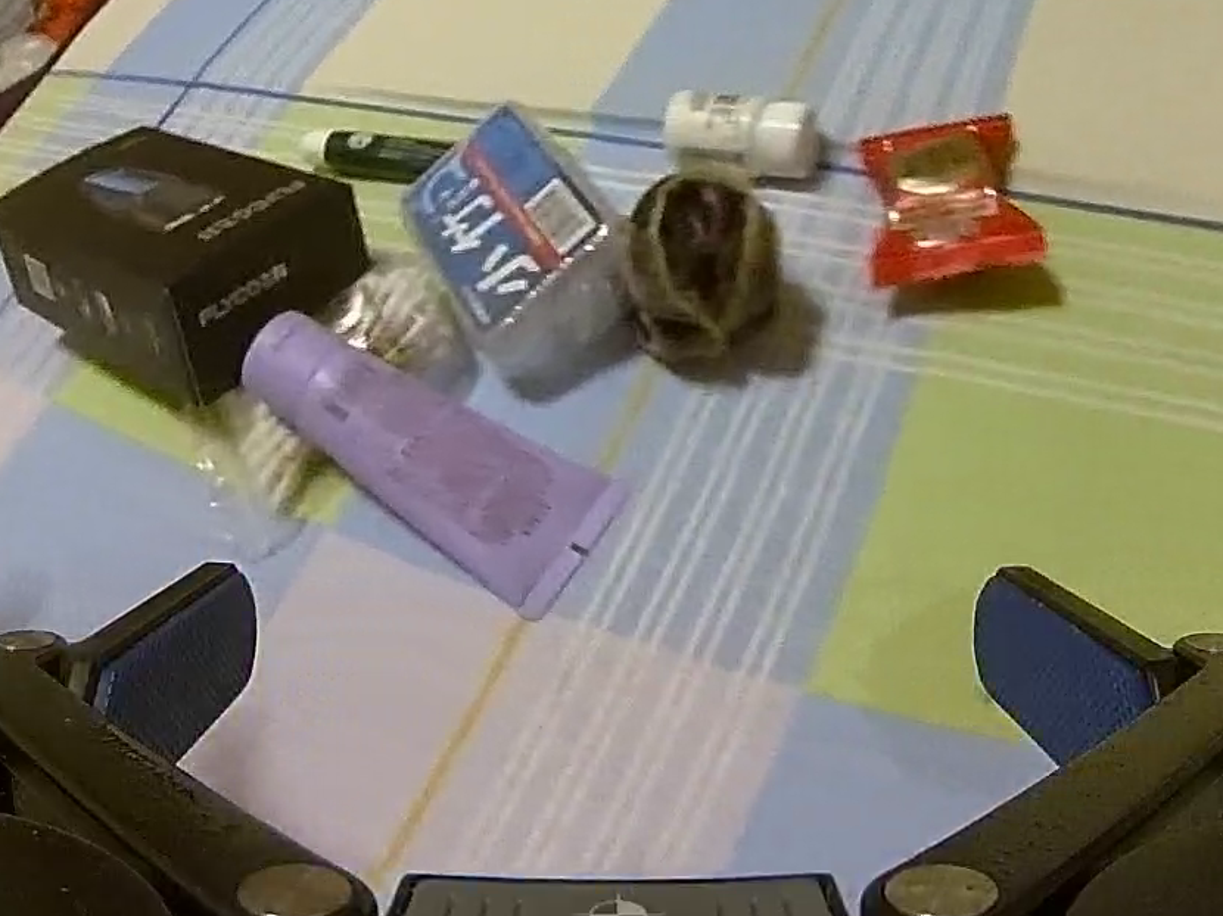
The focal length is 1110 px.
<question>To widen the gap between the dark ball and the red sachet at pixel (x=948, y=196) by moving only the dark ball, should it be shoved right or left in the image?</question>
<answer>left</answer>
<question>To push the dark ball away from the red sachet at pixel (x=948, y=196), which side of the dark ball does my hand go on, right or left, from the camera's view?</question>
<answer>right</answer>
